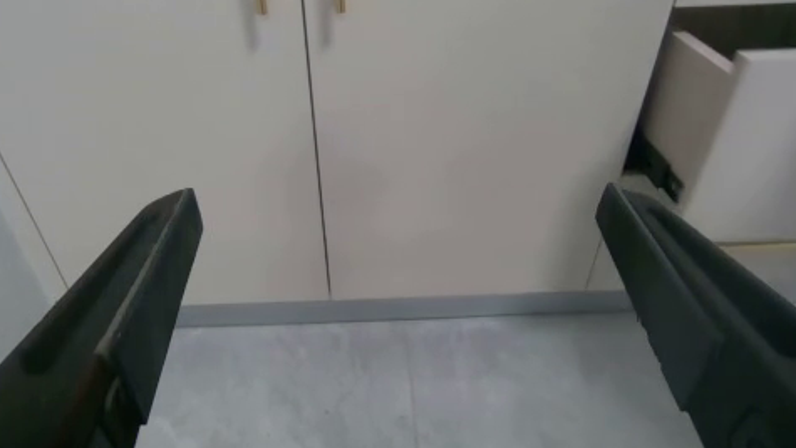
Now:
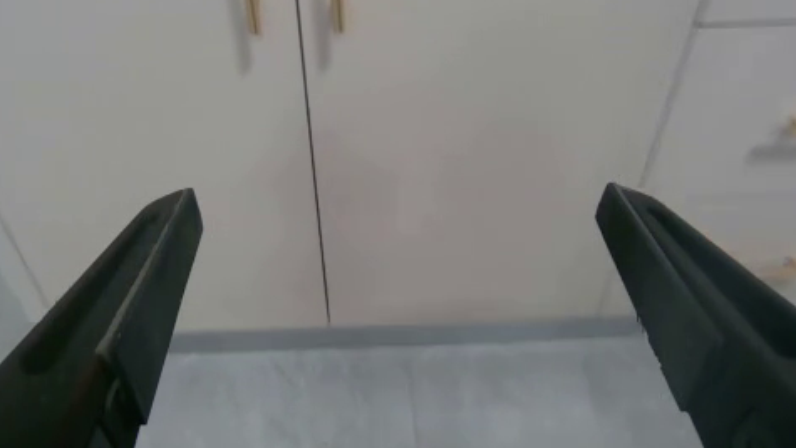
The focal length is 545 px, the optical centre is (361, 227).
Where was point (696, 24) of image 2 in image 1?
[674, 10]
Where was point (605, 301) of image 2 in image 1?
[593, 277]
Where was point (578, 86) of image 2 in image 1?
[566, 65]
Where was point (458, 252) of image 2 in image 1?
[453, 226]
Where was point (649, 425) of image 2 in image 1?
[636, 393]
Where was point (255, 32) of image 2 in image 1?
[262, 13]
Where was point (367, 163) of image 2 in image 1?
[367, 139]
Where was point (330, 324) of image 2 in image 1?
[331, 297]
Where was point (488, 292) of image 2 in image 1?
[482, 266]
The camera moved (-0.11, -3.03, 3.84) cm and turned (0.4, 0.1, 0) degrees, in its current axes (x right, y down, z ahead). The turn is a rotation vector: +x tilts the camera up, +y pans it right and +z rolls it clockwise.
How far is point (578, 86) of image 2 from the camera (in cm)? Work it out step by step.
Same point in image 1: (566, 65)
Lens distortion: small
Without the rotation = (566, 65) rotated by (-0.4, -0.1, 0) degrees = (564, 69)
Parallax in y = 69 - 86 = -17 px
Pixels from centre = 69 - 227 = -158 px
Depth = (focal length * move down - pixels from centre * move ahead) / parallax = (545 * (-3.03) - (-158) * 3.84) / (-17) = (-1651.35 - (-606.72)) / (-17) = -1044.63 / (-17) = 61.4 cm
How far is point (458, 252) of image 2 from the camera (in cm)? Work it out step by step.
Same point in image 1: (453, 226)
Lens distortion: small
Without the rotation = (453, 226) rotated by (-0.4, -0.1, 0) degrees = (452, 230)
Parallax in y = 230 - 252 = -22 px
Pixels from centre = 230 - 227 = 3 px
Depth = (focal length * move down - pixels from centre * move ahead) / parallax = (545 * (-3.03) - 3 * 3.84) / (-22) = (-1651.35 - 11.52) / (-22) = -1662.87 / (-22) = 75.6 cm
